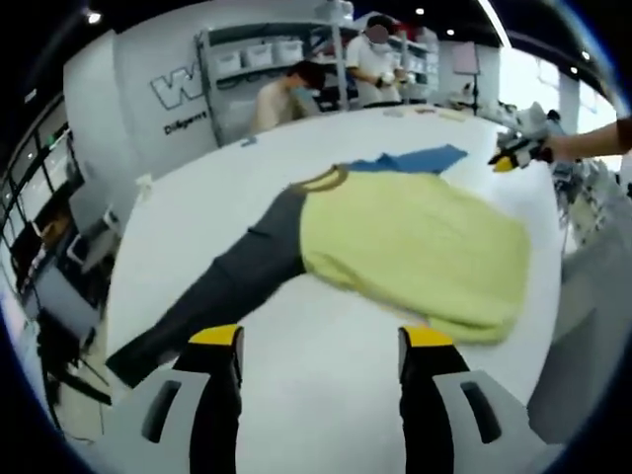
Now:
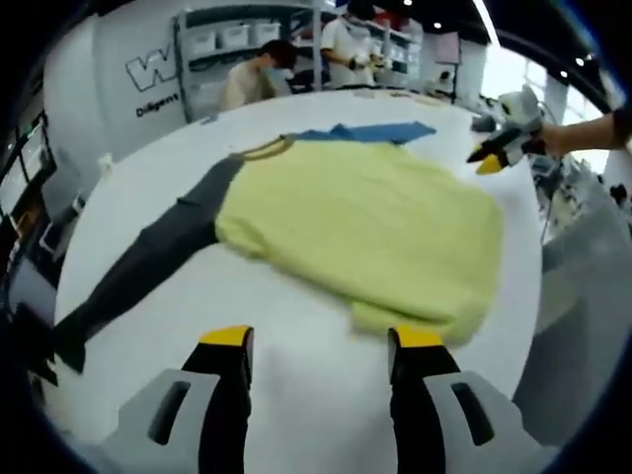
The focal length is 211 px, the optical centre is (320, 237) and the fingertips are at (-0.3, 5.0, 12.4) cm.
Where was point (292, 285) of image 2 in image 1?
[380, 309]
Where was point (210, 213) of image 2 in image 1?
[289, 245]
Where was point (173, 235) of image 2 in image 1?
[254, 266]
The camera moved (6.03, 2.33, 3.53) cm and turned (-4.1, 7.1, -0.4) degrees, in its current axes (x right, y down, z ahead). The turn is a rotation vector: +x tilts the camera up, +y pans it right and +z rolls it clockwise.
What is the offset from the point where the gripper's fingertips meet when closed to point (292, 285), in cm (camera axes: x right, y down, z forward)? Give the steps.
In image 1: (380, 309)
Lens distortion: too large to triangulate
Estimated depth ≈ 19.5 cm
Right of the camera ≈ -2.6 cm
Down from the camera ≈ 4.6 cm
Offset = (right, down, depth) - fingertips = (-2.6, 4.6, 19.5) - (-0.3, 5.0, 12.4) = (-2.3, -0.4, 7.1) cm
Between the fingers? no
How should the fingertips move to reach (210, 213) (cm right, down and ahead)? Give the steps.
In image 1: (289, 245)
Lens distortion: too large to triangulate
Estimated depth ≈ 25.6 cm
Right of the camera ≈ -14.8 cm
Down from the camera ≈ -3.2 cm
Offset = (right, down, depth) - fingertips = (-14.8, -3.2, 25.6) - (-0.3, 5.0, 12.4) = (-14.5, -8.2, 13.2) cm
Between the fingers? no
